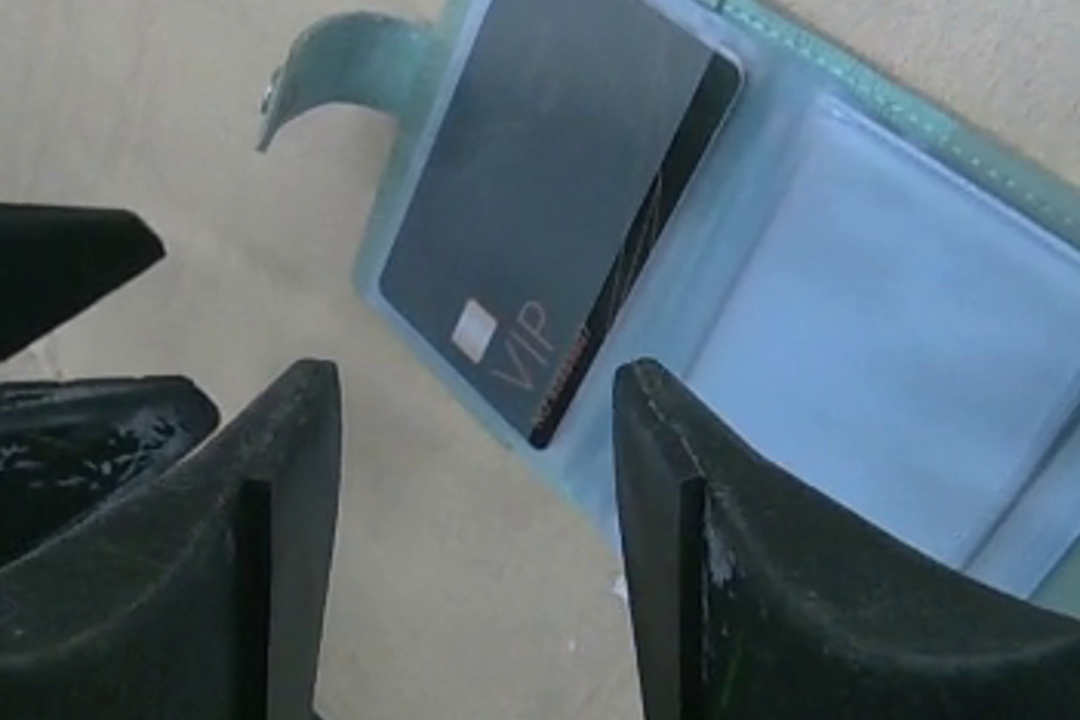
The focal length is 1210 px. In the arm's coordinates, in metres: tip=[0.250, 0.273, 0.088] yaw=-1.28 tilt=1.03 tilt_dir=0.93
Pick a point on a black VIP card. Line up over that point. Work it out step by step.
Black VIP card: pixel (592, 103)
Going straight down, the gripper lands at: (763, 314)
Offset right in the image ≈ -0.035 m
Offset up in the image ≈ 0.034 m
Image right, in the arm's axes = (cos(yaw), sin(yaw)) = (cos(-1.28), sin(-1.28)) = (0.287, -0.958)
Image up, in the arm's axes = (-sin(yaw), cos(yaw)) = (0.958, 0.287)
Move = offset right · image right + offset up · image up = -0.035 · (0.287, -0.958) + 0.034 · (0.958, 0.287) = (0.023, 0.043) m
Goal = tip + move = (0.250, 0.273) + (0.023, 0.043) = (0.273, 0.316) m
Distance to move = √(0.023² + 0.043²) = 0.049 m
Lined up to begin with (within 0.02 m)? 0.049 ≥ 0.02, so no
